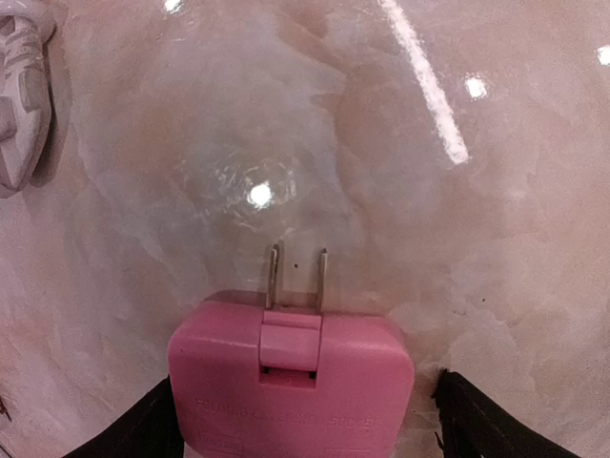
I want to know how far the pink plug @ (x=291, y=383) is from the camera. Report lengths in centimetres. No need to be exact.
8 cm

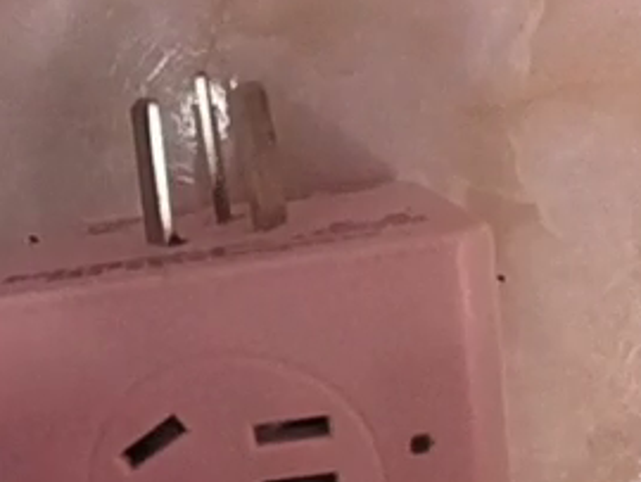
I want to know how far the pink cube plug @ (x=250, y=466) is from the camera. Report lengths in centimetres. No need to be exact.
8 cm

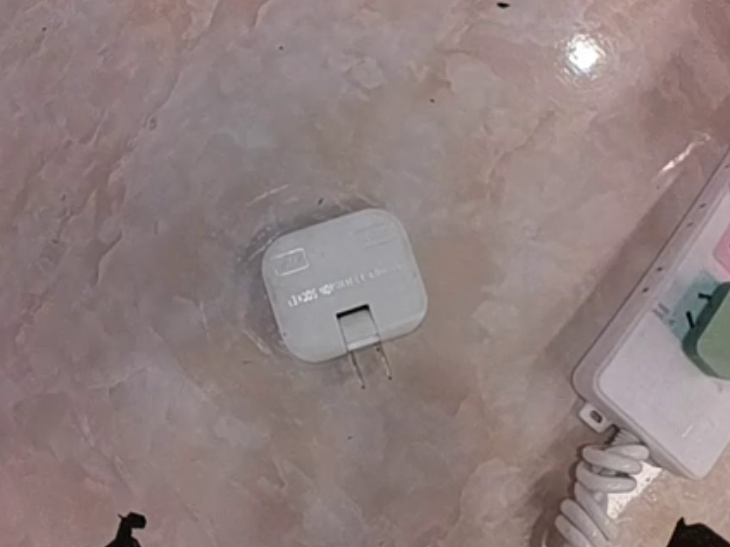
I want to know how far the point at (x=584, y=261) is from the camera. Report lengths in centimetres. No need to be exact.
28 cm

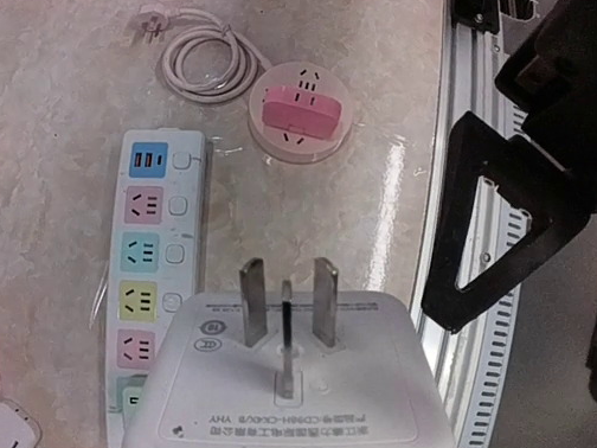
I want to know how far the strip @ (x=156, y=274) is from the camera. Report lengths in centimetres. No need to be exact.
34 cm

